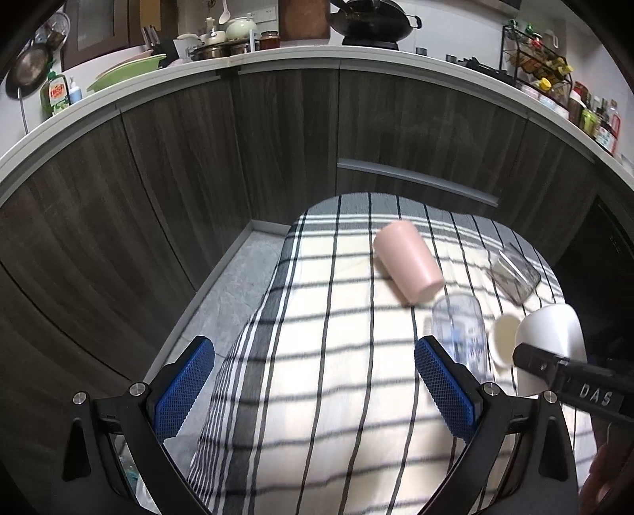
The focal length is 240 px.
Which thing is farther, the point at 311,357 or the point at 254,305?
the point at 254,305

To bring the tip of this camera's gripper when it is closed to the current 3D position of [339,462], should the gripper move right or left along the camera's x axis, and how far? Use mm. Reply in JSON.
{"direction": "right", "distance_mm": 26}

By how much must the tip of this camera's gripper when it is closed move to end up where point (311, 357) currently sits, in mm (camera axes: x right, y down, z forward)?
(-3, 70, 143)

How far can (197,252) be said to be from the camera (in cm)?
77.3

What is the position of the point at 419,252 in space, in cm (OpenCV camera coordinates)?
(13.6, -2.0, 29.3)

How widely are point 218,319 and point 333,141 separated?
0.76 meters

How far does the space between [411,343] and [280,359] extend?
165mm

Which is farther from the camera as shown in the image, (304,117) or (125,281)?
(304,117)

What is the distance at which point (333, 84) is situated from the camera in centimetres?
57.1

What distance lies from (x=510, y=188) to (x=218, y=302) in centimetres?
116.9

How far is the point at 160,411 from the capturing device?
56 mm

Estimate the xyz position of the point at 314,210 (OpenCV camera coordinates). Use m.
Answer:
(0.000, -0.114, 0.469)

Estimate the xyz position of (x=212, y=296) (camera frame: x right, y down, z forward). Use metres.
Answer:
(-0.415, 0.116, 0.921)

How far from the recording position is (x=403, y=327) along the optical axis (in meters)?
0.30

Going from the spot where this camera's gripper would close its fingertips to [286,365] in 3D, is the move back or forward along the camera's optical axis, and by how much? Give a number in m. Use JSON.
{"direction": "forward", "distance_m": 0.136}

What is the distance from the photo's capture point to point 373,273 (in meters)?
0.36

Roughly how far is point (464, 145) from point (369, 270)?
1.877 feet

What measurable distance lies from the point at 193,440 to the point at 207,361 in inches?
30.43

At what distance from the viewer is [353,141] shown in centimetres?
69.7

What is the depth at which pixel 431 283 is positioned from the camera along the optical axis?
0.917 ft

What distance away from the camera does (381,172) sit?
0.74m

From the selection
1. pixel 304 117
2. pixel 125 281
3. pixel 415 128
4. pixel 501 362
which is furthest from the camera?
pixel 304 117

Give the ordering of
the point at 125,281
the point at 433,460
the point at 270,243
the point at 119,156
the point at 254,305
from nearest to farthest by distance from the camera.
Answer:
the point at 433,460, the point at 119,156, the point at 125,281, the point at 254,305, the point at 270,243

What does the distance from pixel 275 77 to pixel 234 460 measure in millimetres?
900

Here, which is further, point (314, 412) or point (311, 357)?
point (311, 357)

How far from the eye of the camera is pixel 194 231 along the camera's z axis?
0.73m

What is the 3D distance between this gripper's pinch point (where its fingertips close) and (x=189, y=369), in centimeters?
7.0
